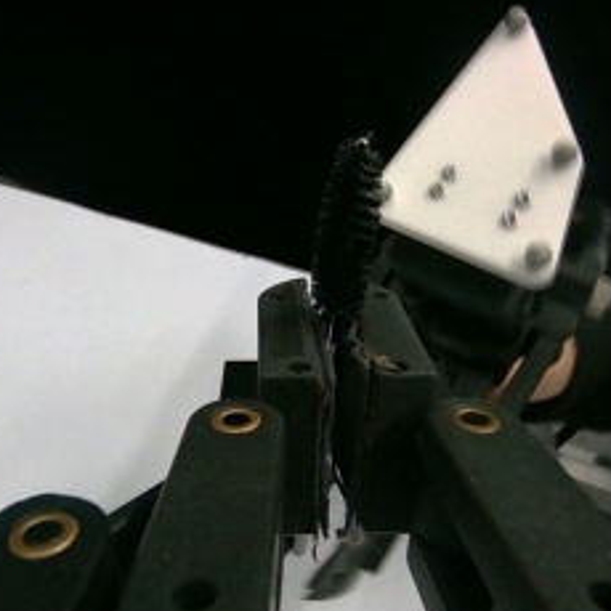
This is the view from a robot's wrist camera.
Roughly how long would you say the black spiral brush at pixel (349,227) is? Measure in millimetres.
Around 32 mm long.
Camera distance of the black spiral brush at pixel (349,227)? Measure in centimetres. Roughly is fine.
Maybe 9 cm.
